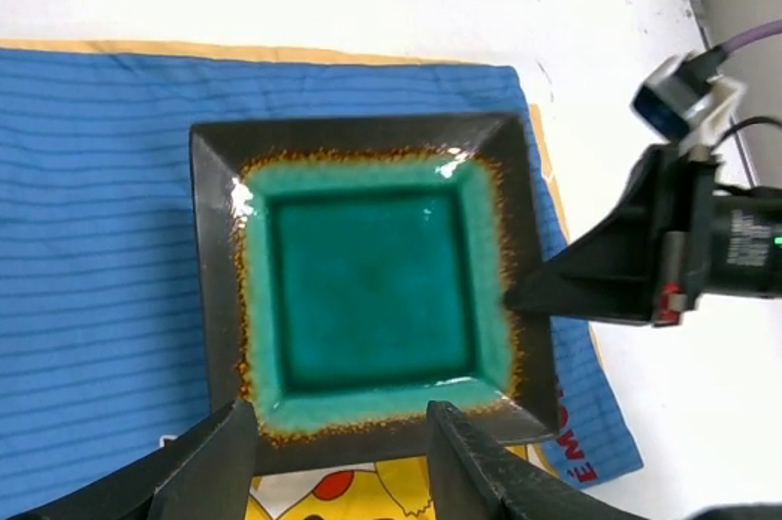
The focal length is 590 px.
Measured left/right from the fingertips, the plate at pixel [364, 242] sits 0.9 cm right.
